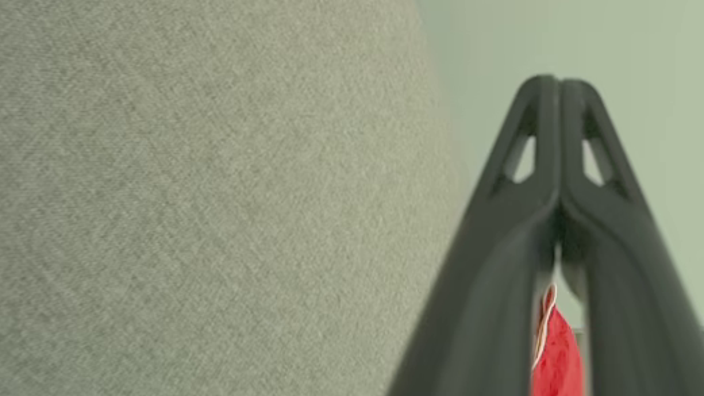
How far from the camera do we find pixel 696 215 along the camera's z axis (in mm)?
984

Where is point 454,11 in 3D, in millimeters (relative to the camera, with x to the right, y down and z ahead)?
(123, -233, 812)

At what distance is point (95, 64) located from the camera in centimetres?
18.7

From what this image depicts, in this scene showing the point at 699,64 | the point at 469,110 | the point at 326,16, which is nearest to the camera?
the point at 326,16

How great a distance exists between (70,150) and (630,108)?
0.806 m

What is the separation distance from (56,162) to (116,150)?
0.058 feet

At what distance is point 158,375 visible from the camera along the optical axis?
0.219 metres

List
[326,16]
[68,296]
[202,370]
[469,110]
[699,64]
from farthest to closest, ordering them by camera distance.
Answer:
[469,110]
[699,64]
[326,16]
[202,370]
[68,296]

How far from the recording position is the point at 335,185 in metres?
0.303

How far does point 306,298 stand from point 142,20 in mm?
129

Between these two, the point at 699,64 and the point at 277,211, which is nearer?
the point at 277,211

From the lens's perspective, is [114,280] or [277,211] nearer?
[114,280]

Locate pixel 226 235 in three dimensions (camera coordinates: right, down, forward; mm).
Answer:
(-39, 11, 239)

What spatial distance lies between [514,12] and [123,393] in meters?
0.690

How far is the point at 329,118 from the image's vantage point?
0.974ft

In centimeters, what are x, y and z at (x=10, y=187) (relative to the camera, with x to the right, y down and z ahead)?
(-7.5, -0.4, 17.3)

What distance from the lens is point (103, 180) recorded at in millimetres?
194

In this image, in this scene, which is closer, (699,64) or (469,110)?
(699,64)

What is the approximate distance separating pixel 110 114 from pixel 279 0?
8.9cm

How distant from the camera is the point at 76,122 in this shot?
0.185m

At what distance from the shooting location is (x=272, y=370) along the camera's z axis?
0.267 metres

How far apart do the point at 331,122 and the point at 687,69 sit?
0.656 m

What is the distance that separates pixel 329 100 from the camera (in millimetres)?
296
